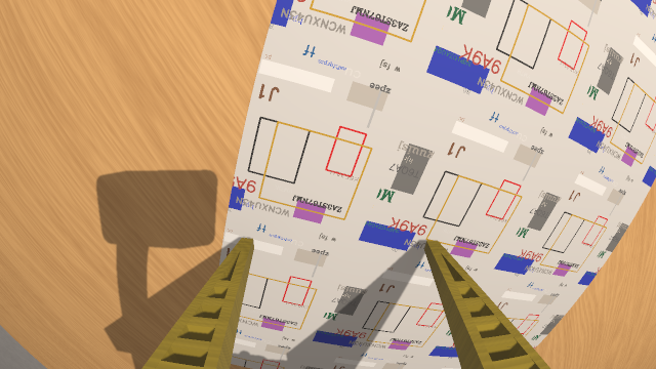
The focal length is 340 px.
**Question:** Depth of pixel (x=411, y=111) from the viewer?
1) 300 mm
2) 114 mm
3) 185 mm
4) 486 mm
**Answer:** 2)

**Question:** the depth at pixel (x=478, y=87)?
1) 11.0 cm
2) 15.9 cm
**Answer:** 1)

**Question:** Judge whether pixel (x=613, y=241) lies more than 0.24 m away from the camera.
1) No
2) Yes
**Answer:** 1)

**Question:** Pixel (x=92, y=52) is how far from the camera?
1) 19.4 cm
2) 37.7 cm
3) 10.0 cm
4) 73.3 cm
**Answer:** 3)

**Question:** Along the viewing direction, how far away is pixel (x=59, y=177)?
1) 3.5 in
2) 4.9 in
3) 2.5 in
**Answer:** 2)

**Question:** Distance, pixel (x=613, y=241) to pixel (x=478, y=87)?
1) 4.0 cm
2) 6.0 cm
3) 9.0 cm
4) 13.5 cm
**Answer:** 4)

